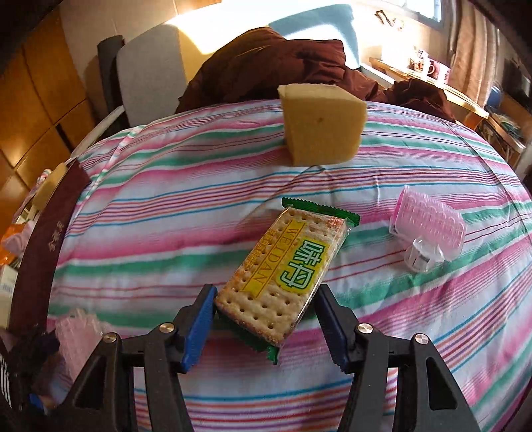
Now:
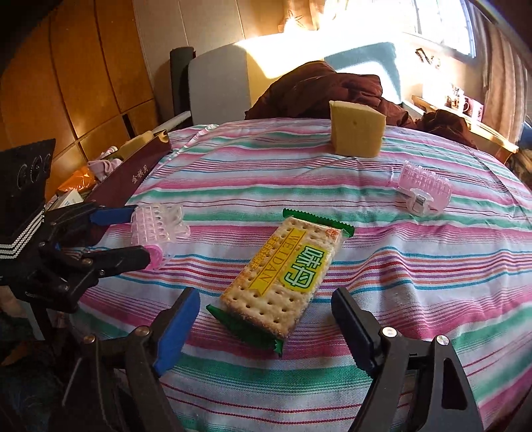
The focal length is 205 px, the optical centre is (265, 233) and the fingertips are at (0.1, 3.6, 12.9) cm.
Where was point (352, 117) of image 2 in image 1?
[316, 111]
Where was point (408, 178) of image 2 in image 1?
[409, 218]
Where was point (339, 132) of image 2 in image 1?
[296, 135]
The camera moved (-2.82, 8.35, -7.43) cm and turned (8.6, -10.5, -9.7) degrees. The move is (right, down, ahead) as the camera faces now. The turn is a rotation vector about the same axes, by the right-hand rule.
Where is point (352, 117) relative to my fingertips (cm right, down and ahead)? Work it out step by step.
Match in image 1: (316, 111)
Lens distortion: too large to triangulate
Depth by eye ≈ 22.2 cm
Right of the camera ≈ 11.7 cm
Down from the camera ≈ -15.4 cm
Offset = (right, down, depth) - fingertips = (11.7, -15.4, 22.2) - (0.1, 3.6, 12.9) = (11.6, -19.0, 9.3) cm
If I closed now, would that point be between the fingertips? no
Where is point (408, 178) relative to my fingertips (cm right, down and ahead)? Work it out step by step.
Match in image 1: (409, 218)
Lens distortion: too large to triangulate
Depth by eye ≈ 17.2 cm
Right of the camera ≈ 15.1 cm
Down from the camera ≈ -5.8 cm
Offset = (right, down, depth) - fingertips = (15.1, -5.8, 17.2) - (0.1, 3.6, 12.9) = (15.0, -9.4, 4.3) cm
If I closed now, would that point be between the fingertips? no
